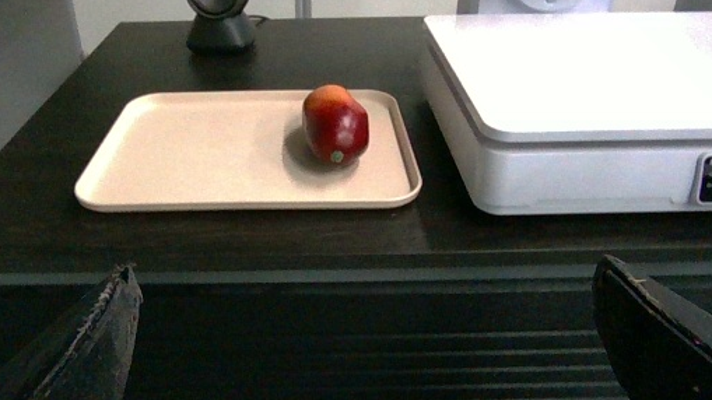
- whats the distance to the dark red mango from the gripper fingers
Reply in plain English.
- The separation between the fingertips and the dark red mango measures 40.2 cm.
